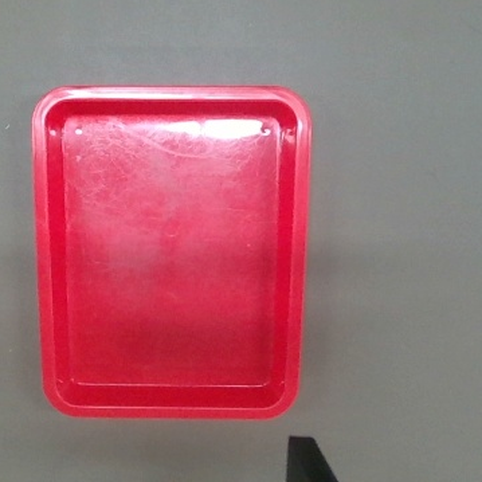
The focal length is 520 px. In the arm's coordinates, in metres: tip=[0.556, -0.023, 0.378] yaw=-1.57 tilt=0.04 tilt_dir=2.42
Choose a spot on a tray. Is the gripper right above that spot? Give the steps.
Tray: pixel (172, 249)
Where the gripper would land: (170, 262)
Offset right in the picture ≈ 0.002 m
Offset up in the picture ≈ 0.014 m
Picture right, in the arm's axes = (cos(yaw), sin(yaw)) = (cos(-1.57), sin(-1.57)) = (0.001, -1.000)
Picture up, in the arm's axes = (-sin(yaw), cos(yaw)) = (1.000, 0.001)
Move = offset right · picture right + offset up · picture up = 0.002 · (0.001, -1.000) + 0.014 · (1.000, 0.001) = (0.014, -0.002) m
New position = tip + move = (0.556, -0.023) + (0.014, -0.002) = (0.570, -0.025) m
Distance to move = √(0.014² + (-0.002)²) = 0.014 m
Lined up (within 0.02 m)? 0.014 < 0.02, so yes
